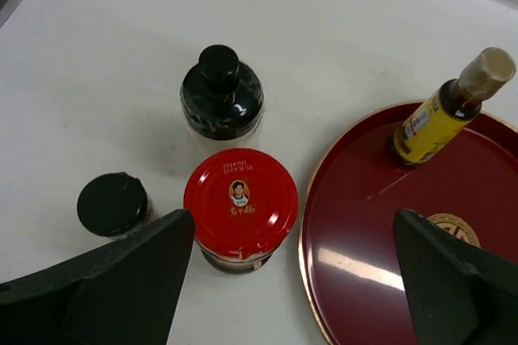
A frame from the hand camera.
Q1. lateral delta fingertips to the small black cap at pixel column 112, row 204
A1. 0.114 metres left

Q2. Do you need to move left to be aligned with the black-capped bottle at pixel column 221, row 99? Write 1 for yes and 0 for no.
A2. 1

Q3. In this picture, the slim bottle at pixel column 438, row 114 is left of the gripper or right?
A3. Right

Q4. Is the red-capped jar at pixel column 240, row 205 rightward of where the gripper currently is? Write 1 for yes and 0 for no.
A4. 0

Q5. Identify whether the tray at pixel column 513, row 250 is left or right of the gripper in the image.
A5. Right

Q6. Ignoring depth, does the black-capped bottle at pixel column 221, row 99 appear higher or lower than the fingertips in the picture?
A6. Higher

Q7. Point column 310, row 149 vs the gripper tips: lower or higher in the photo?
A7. Higher

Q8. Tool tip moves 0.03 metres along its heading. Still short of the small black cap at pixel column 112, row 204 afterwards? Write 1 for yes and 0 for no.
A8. 1

